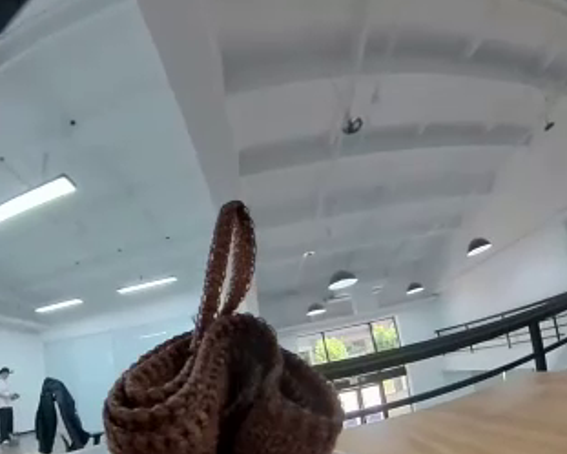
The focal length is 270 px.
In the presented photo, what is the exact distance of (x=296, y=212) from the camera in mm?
5413

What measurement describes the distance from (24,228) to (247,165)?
3859mm

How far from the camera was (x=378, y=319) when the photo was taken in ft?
26.179

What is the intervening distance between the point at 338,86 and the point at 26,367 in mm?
8733

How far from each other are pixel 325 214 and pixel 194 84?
15.195ft

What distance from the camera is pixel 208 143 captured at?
1434mm

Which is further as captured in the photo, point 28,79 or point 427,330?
point 427,330

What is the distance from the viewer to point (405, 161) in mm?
4894

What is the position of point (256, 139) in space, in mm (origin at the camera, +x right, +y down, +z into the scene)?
(-336, -1197, 3863)

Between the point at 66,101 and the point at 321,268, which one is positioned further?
the point at 321,268

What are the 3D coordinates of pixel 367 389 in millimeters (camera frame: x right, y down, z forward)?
(2851, 4784, 7780)

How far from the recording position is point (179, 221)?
4849 millimetres

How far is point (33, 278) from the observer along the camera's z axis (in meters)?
4.514

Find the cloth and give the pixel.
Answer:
(221, 431)

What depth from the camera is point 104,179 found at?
3.440 m

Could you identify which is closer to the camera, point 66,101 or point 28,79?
point 28,79

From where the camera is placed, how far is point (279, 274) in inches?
285.30

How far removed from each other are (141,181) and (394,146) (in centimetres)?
382.4
